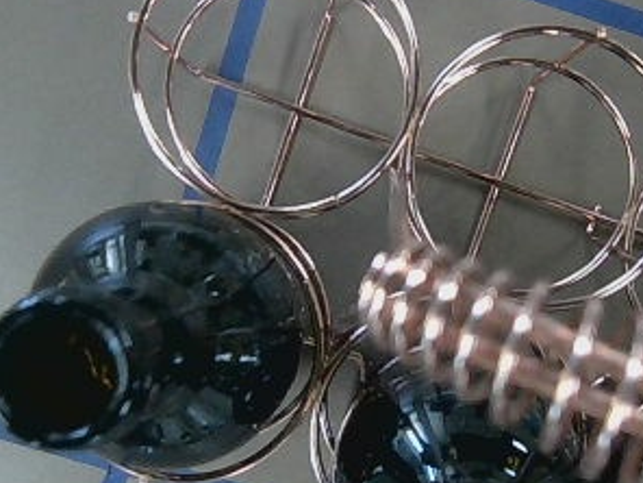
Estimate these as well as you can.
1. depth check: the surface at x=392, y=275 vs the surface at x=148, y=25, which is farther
the surface at x=148, y=25
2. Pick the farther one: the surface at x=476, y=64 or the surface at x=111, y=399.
the surface at x=476, y=64
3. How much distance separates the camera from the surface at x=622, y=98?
41.1 centimetres
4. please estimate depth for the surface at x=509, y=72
41.4 centimetres
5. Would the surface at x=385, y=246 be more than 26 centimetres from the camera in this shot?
yes
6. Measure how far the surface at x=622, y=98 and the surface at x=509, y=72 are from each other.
4.8 centimetres
